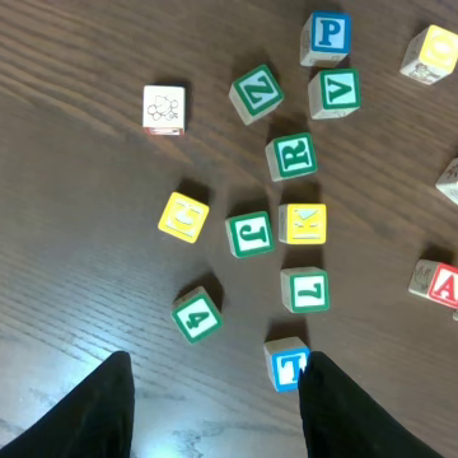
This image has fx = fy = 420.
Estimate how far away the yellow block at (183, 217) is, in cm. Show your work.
Real span ≈ 3.0 cm
Edges: (175, 237), (191, 199)
Apparent span = √((191 - 175)² + (237 - 199)²) = 41 px
Distance = focal length · real span / apparent span = 420 · 3.0 / 41 = 30.7 cm
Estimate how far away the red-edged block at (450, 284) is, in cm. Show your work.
Real span ≈ 2.9 cm
Edges: (443, 303), (456, 269)
Apparent span = √((456 - 443)² + (303 - 269)²) = 36 px
Distance = focal length · real span / apparent span = 420 · 2.9 / 36 = 33.8 cm
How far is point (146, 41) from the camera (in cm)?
33.0
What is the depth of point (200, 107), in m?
0.33
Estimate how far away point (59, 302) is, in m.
0.33
